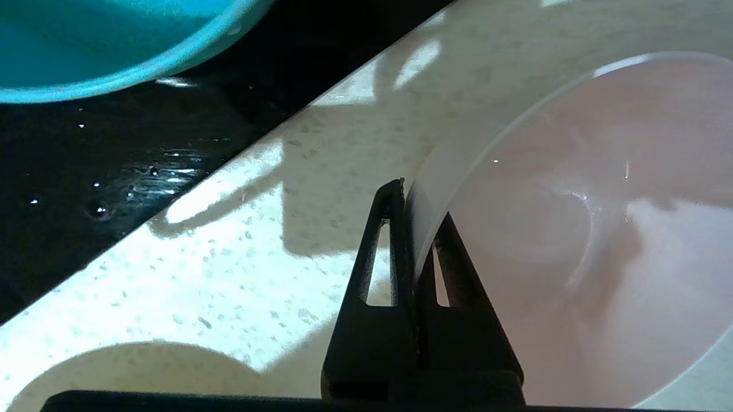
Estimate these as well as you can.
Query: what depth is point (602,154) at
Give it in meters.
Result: 0.144 meters, roughly.
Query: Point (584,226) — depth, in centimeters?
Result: Close to 15.7 centimeters.
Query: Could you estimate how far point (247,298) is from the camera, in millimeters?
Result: The camera is 146 millimeters from point (247,298).
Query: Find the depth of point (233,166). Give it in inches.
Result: Roughly 5.0 inches.
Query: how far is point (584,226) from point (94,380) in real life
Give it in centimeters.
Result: Somewhere around 20.8 centimeters.
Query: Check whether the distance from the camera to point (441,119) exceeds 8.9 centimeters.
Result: Yes.
